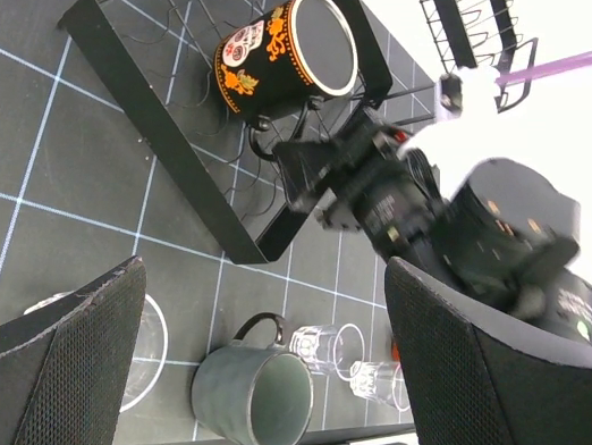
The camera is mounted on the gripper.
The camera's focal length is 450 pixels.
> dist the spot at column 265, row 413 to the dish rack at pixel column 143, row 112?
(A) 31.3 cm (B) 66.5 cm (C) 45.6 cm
(A) 31.3 cm
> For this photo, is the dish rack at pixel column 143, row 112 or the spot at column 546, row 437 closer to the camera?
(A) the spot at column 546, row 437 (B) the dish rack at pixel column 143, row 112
(A) the spot at column 546, row 437
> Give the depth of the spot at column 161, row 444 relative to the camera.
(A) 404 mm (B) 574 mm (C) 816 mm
(A) 404 mm
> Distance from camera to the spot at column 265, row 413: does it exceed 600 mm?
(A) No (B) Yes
(A) No
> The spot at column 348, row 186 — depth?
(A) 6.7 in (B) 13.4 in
(B) 13.4 in
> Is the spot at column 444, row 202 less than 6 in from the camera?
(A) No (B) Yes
(A) No
